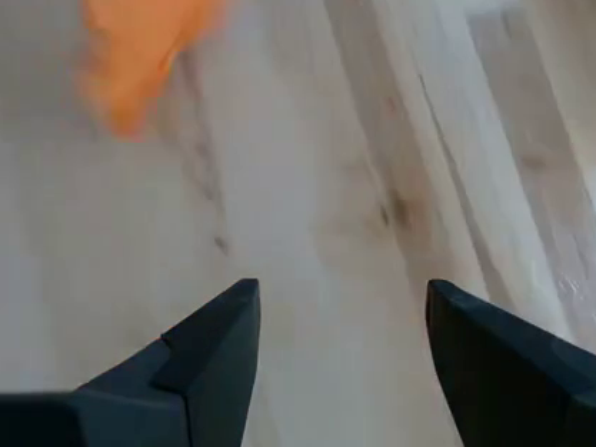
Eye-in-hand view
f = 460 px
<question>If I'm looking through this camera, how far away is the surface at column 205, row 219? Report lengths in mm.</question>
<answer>230 mm</answer>
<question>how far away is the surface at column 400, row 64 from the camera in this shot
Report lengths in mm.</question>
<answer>264 mm</answer>
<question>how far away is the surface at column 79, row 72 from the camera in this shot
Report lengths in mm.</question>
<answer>228 mm</answer>
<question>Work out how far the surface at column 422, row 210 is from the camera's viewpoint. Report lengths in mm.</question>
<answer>253 mm</answer>
